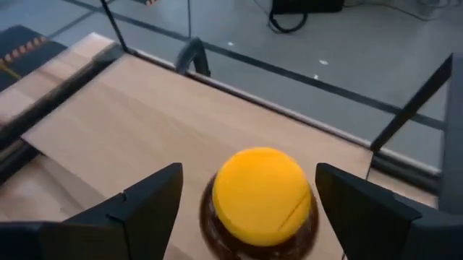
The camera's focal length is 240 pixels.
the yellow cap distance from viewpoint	11 centimetres
